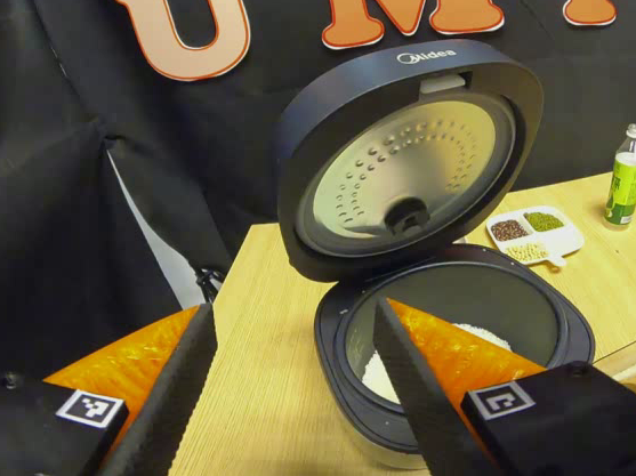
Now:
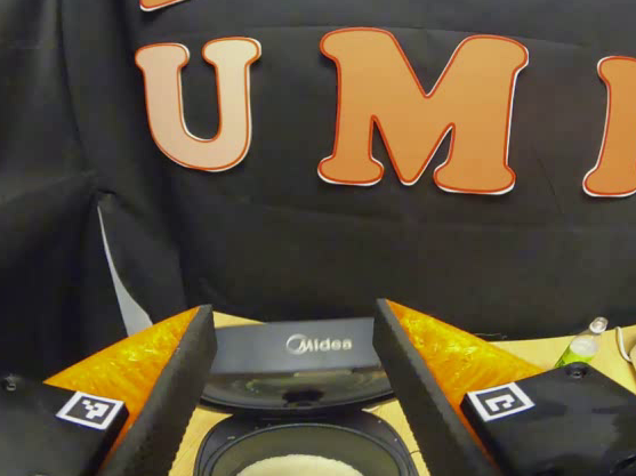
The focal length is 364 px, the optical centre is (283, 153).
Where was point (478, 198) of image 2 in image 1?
[476, 37]
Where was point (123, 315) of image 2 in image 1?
[162, 268]
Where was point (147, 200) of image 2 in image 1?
[157, 137]
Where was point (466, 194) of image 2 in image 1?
[464, 35]
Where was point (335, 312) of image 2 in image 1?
hidden
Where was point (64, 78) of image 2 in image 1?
[45, 37]
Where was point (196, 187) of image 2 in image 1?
[206, 98]
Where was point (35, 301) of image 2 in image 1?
[74, 266]
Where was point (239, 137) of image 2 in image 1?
[238, 31]
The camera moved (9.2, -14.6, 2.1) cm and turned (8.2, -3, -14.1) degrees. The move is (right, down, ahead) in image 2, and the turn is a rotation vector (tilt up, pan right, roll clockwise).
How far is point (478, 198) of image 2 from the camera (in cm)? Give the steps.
Same point in image 1: (476, 37)
Lens distortion: too large to triangulate
Depth by eye: about 56.2 cm
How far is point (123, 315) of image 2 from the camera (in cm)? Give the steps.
Same point in image 1: (162, 268)
Lens distortion: too large to triangulate
Depth by eye: about 107.0 cm
